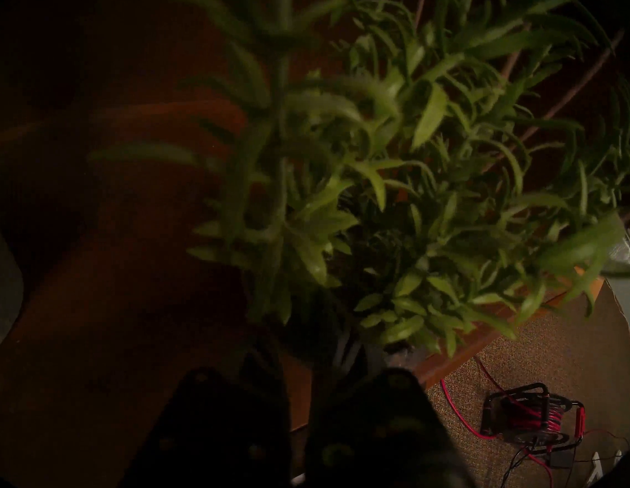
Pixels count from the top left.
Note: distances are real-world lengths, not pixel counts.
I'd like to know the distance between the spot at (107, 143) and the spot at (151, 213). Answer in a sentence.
The segment joining the spot at (107, 143) and the spot at (151, 213) has a length of 0.08 m.
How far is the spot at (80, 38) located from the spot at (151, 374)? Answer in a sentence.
A string stretched from the spot at (80, 38) to the spot at (151, 374) would measure 0.24 m.
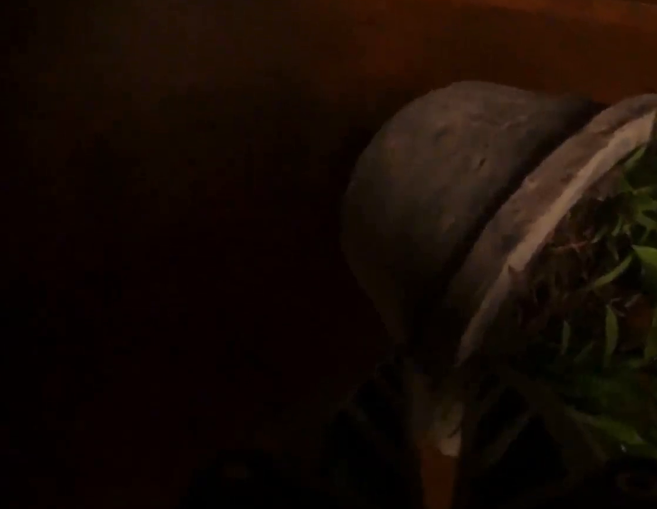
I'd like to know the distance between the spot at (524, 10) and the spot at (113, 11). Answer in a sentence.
The segment joining the spot at (524, 10) and the spot at (113, 11) has a length of 0.18 m.
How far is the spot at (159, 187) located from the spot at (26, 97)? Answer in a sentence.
A string stretched from the spot at (159, 187) to the spot at (26, 97) would measure 0.05 m.
